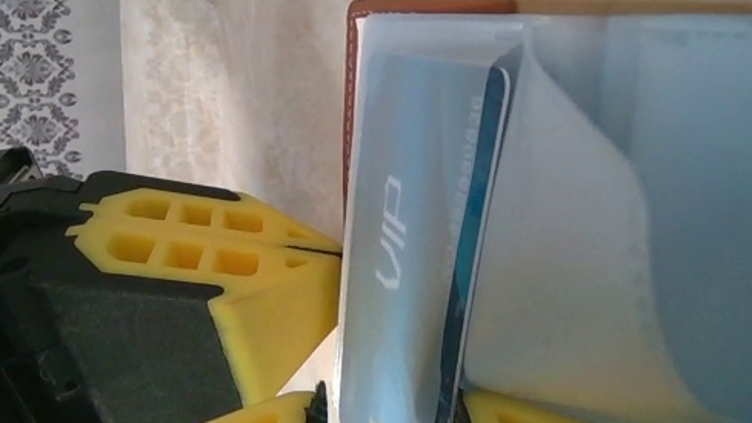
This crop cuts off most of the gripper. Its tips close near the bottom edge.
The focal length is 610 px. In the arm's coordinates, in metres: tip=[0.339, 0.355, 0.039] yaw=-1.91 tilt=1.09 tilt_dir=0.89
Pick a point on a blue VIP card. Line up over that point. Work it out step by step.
Blue VIP card: pixel (409, 279)
Spot straight below the gripper: (438, 407)
Gap right in the image ≈ -0.013 m
Gap up in the image ≈ 0.018 m
Image right, in the arm's axes = (cos(yaw), sin(yaw)) = (cos(-1.91), sin(-1.91)) = (-0.333, -0.943)
Image up, in the arm's axes = (-sin(yaw), cos(yaw)) = (0.943, -0.333)
Move = gap right · image right + gap up · image up = -0.013 · (-0.333, -0.943) + 0.018 · (0.943, -0.333) = (0.021, 0.006) m
New position = tip + move = (0.339, 0.355) + (0.021, 0.006) = (0.360, 0.361) m
Distance to move = √(0.021² + 0.006²) = 0.022 m
Lined up to begin with (within 0.02 m)? 0.022 ≥ 0.02, so no
